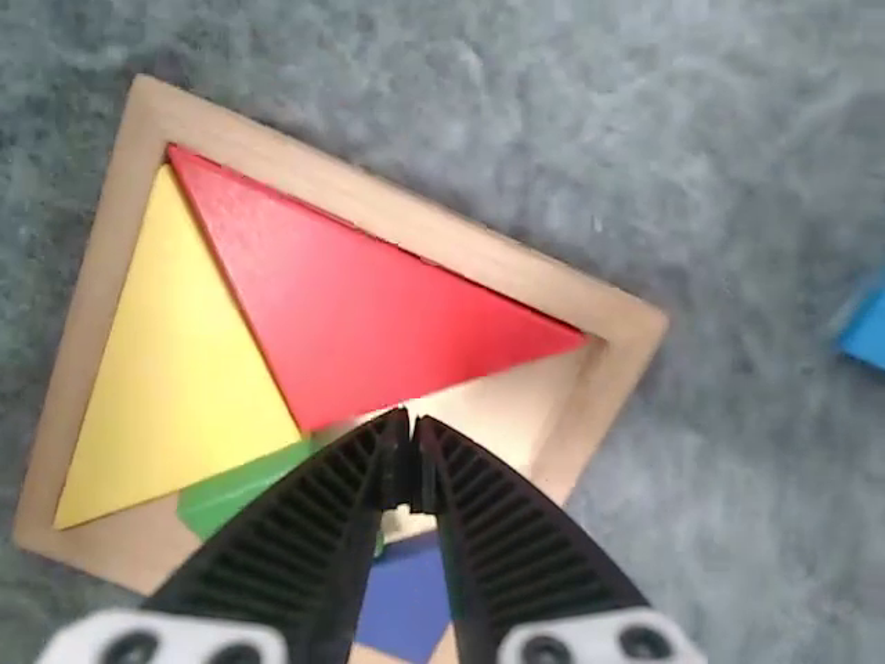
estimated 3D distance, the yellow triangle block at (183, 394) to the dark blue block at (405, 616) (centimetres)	7.9
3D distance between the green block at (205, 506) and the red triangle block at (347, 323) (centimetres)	5.6
